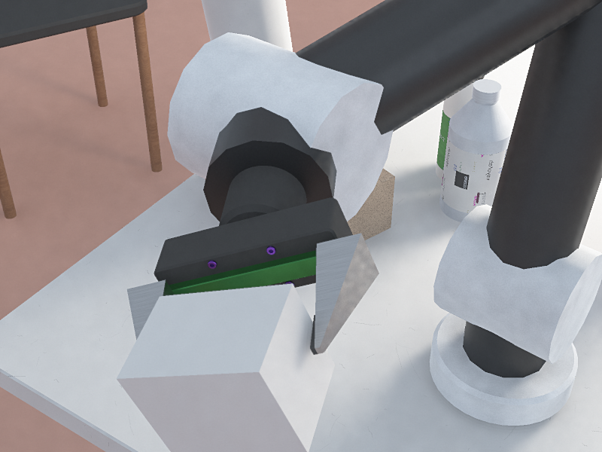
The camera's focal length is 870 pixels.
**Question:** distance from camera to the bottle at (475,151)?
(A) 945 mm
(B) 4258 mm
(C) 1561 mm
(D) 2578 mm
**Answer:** A

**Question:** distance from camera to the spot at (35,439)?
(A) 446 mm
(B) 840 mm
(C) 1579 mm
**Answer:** C

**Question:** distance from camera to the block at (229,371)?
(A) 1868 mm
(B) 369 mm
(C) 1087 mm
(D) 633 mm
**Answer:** B

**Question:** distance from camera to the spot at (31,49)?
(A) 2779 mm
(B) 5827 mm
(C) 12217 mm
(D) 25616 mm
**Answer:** A

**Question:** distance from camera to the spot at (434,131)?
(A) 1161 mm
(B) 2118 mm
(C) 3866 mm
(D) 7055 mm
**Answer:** A

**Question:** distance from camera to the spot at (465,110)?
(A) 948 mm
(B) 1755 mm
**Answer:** A

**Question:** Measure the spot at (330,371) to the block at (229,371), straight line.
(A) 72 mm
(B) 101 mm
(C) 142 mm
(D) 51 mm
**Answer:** A

